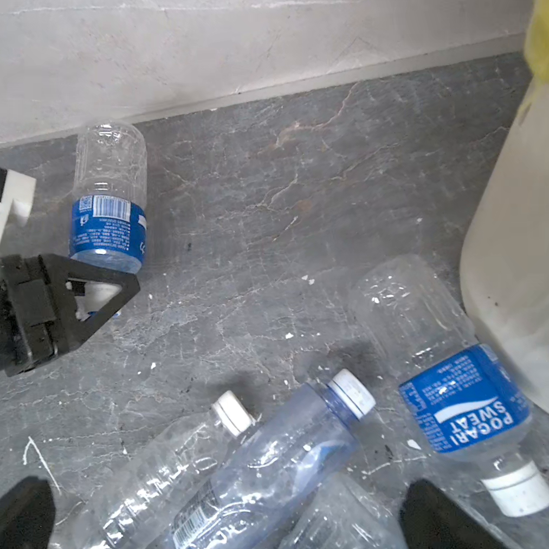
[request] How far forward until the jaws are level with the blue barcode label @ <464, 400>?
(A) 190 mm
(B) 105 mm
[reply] B
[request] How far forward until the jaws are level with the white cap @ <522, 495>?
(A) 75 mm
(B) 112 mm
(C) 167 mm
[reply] A
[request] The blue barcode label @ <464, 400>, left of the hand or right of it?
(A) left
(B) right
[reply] B
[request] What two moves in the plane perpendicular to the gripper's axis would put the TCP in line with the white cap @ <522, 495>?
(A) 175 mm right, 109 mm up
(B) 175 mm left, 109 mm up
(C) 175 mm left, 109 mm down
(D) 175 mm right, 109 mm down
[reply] D
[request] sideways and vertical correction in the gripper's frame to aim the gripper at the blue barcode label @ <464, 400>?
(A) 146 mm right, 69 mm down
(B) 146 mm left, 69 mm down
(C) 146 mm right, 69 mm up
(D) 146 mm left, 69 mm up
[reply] A
